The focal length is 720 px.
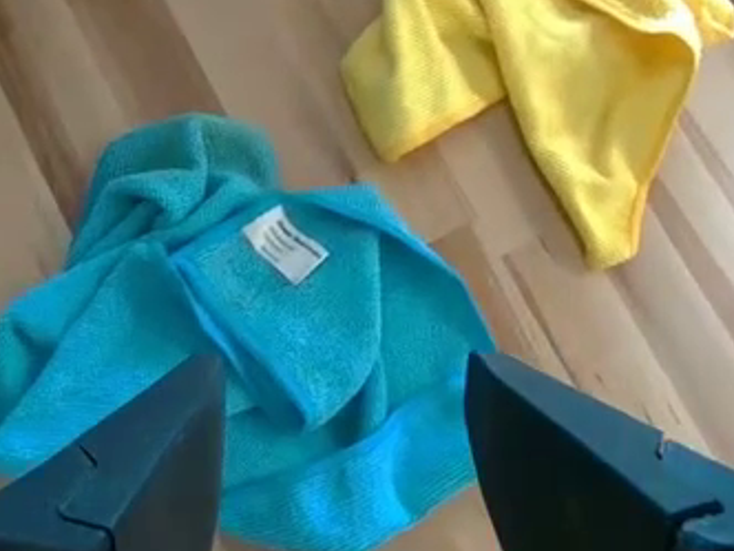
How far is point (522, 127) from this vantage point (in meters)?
0.364

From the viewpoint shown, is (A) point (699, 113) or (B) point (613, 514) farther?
(A) point (699, 113)

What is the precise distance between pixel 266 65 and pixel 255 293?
0.122 meters

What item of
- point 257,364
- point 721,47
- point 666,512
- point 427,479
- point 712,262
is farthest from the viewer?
point 721,47

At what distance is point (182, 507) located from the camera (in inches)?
3.00

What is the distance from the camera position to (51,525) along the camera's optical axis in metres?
0.056

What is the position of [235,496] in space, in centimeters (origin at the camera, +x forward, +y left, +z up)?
(27.7, 5.2, -8.6)

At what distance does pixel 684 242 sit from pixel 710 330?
0.152 feet

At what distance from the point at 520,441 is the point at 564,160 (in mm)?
293

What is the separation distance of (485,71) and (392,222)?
105 millimetres

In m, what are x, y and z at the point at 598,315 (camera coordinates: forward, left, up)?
(0.362, -0.111, -0.019)

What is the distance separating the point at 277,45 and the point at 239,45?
19 millimetres

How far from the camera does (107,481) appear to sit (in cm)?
6.4

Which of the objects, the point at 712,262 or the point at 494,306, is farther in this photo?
the point at 712,262

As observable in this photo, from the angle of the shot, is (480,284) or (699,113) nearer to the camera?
(480,284)

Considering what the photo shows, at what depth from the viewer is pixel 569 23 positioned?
371 mm

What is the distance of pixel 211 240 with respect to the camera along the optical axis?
291 mm

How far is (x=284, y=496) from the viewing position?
0.278m

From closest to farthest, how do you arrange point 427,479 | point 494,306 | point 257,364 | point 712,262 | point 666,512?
point 666,512, point 257,364, point 427,479, point 494,306, point 712,262

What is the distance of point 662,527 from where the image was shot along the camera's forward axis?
64 mm

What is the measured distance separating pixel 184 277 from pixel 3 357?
7.7cm

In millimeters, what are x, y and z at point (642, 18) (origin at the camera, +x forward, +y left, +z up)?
(372, -137, 129)

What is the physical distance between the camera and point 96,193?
29.8 cm
